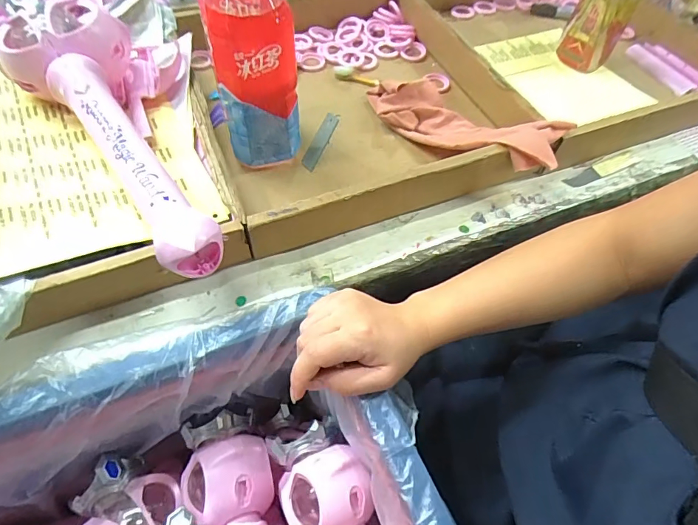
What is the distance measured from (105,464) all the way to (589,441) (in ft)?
1.38

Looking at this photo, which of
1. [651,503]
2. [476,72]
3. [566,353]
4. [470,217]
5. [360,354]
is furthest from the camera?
[476,72]

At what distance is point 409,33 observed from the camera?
2.052ft

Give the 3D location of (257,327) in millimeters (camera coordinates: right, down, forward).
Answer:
(-76, 53, 351)

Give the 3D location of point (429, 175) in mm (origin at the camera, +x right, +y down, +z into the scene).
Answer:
(79, -85, 417)

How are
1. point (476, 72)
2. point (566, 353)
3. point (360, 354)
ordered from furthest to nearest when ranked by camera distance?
point (476, 72)
point (566, 353)
point (360, 354)

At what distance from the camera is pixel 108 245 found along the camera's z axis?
0.35 metres

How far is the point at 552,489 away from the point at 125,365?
1.145ft

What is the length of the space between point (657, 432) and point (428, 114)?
1.322 feet

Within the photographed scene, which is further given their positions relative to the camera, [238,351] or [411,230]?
[411,230]

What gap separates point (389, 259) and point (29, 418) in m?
0.32

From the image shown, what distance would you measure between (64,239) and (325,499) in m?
0.31

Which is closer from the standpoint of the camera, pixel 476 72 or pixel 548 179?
pixel 548 179

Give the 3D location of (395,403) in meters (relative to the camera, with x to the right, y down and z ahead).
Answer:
(0.037, 0.110, 0.334)

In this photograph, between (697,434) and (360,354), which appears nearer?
(697,434)

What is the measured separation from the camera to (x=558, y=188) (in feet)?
1.62

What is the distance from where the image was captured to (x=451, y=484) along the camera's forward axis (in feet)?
1.34

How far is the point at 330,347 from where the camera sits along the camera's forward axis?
0.31 m

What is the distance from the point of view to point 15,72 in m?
0.41

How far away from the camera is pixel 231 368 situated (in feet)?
1.18

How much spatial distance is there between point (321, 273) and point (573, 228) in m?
0.23

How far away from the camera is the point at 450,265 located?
0.46m

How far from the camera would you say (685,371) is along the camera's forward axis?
235mm
